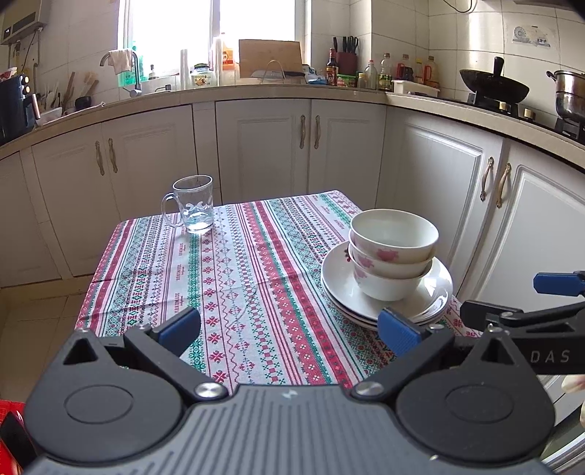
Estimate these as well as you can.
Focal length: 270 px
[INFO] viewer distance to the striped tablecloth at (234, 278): 41.0 cm
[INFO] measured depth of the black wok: 65.0 cm
